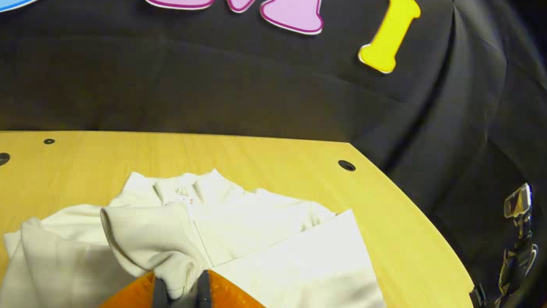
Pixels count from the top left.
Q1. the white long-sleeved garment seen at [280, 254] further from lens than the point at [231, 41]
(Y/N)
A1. N.

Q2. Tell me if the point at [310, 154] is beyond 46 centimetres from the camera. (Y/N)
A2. Y.

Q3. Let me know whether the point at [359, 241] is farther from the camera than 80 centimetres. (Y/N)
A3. N.

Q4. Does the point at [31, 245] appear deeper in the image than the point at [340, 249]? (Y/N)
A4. N.

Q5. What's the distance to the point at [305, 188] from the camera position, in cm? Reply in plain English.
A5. It's about 51.5 centimetres away.

